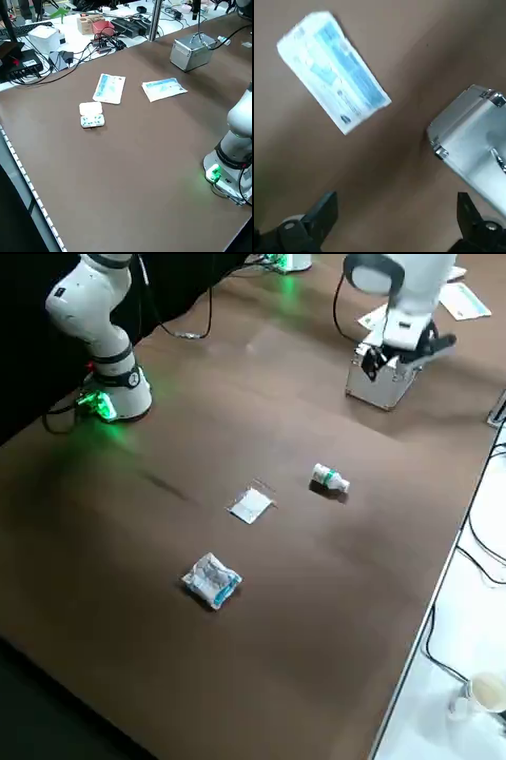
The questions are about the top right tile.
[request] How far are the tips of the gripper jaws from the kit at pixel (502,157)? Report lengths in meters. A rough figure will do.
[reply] approximately 0.28 meters
